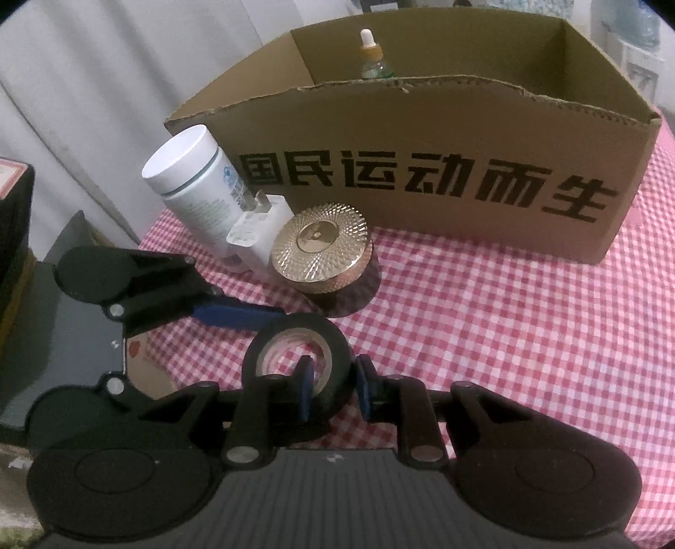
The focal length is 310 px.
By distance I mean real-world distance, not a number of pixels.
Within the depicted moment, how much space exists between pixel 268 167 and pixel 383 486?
19.4 cm

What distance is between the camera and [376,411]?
0.311 feet

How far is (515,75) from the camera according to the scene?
22.6 cm

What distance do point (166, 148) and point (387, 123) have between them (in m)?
0.137

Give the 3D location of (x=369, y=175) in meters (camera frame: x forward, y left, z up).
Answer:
(0.172, -0.020, 0.064)

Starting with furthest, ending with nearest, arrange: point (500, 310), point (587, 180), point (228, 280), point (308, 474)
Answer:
point (228, 280) → point (500, 310) → point (587, 180) → point (308, 474)

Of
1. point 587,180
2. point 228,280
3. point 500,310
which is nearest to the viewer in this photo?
point 587,180

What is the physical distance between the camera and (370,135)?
5.73 inches

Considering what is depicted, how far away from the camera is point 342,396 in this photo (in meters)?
0.138

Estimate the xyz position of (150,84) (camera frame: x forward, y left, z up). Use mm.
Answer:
(842, 686, 756)

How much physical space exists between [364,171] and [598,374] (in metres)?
0.174

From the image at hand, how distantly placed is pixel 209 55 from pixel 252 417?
54.72 inches

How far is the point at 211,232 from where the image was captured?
19.5 cm

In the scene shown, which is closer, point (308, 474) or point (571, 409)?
point (308, 474)

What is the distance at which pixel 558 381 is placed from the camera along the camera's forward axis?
12.8 cm

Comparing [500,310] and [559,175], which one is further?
[500,310]

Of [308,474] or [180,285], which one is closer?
[308,474]

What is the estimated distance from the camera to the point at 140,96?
83.5 cm

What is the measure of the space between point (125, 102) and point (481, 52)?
115.1 cm

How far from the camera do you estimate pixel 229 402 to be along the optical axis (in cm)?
8.5

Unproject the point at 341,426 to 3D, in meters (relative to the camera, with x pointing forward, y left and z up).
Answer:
(0.145, -0.003, -0.068)

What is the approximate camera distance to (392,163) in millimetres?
157

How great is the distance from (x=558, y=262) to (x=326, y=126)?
15.8 cm
